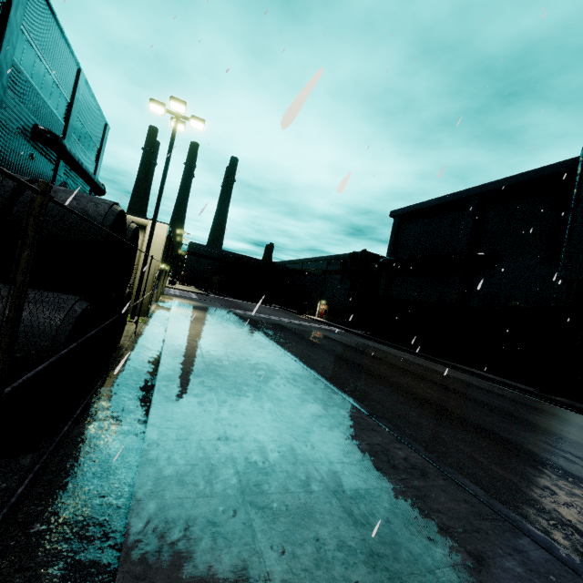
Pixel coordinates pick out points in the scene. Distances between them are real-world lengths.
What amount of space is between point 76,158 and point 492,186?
3217 centimetres

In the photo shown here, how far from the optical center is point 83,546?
273 cm

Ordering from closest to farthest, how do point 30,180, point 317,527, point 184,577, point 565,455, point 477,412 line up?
point 184,577, point 317,527, point 30,180, point 565,455, point 477,412

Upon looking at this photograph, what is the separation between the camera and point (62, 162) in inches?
806

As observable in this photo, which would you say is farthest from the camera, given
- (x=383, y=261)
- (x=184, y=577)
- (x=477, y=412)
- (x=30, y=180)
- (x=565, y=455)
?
(x=383, y=261)

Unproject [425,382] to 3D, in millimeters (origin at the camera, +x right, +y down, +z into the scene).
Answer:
(6817, 4598, 14789)

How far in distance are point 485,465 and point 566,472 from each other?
2502mm

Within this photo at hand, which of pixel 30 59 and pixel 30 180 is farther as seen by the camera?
pixel 30 59

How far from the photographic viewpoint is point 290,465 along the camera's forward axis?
444 centimetres

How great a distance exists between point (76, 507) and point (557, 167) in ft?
96.2

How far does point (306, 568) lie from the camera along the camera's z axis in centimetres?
279

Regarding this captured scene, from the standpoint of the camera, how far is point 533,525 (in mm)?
4711

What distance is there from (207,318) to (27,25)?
681 inches

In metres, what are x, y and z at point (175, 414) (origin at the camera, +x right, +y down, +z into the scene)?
(-2.11, 2.22, 5.29)

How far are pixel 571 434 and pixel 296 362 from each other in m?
10.5

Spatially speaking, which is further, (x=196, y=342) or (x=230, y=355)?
(x=196, y=342)

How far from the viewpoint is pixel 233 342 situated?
42.3 ft

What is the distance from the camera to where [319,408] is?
7121 mm

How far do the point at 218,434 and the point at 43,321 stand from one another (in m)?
3.07

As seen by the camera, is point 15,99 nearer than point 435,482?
No

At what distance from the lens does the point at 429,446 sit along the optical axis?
272 inches

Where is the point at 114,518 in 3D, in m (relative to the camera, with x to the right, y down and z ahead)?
(-1.88, 2.42, 3.10)

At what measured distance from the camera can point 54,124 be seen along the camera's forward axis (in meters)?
18.8
